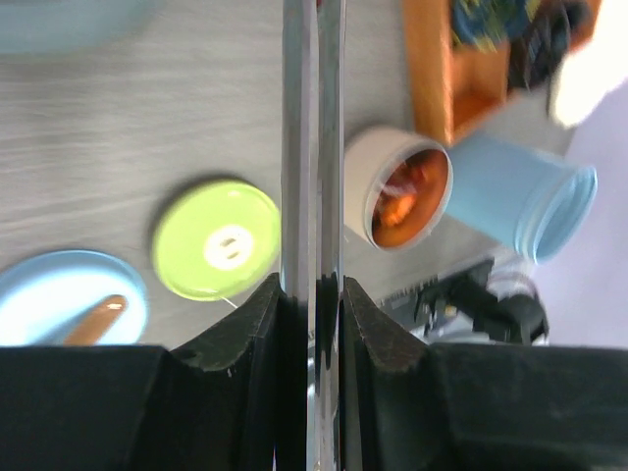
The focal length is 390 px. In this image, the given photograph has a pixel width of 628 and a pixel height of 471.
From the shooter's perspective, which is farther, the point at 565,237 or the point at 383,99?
the point at 565,237

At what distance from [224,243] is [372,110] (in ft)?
0.635

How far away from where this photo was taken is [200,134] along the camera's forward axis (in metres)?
0.292

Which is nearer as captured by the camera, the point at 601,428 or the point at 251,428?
the point at 601,428

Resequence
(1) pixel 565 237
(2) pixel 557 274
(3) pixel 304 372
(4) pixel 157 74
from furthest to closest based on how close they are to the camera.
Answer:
(2) pixel 557 274 > (1) pixel 565 237 > (4) pixel 157 74 > (3) pixel 304 372

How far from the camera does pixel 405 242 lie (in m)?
0.410

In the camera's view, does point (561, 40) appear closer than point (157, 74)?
No

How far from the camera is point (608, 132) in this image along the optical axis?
68.5 cm

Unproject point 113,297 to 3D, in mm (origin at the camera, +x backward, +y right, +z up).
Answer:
(-286, -151, -45)

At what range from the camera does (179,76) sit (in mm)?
263

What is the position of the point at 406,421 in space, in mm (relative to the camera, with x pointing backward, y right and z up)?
(-54, 13, -26)

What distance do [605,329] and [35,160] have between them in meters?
0.964

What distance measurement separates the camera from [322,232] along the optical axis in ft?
0.364

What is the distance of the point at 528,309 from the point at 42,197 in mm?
611

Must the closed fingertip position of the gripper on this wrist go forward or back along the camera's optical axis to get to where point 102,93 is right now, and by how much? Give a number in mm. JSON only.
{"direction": "forward", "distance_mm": 93}

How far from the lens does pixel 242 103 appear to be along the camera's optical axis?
0.300 m

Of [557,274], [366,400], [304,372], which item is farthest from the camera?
[557,274]

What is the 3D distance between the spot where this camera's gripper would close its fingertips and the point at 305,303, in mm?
44

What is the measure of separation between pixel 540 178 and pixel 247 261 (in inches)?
11.55

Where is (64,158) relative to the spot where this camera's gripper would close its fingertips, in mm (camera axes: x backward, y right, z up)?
(-98, -160, 68)

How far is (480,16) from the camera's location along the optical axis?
0.340 meters

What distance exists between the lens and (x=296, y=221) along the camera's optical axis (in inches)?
4.23

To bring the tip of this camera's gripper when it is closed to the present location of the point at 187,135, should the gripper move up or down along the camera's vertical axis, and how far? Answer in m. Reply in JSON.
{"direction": "up", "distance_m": 0.093}

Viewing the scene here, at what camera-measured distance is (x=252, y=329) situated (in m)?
0.090

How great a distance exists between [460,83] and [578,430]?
0.465m

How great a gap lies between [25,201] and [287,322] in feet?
0.756

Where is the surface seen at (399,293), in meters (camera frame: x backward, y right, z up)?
(-0.583, 0.129, -0.086)
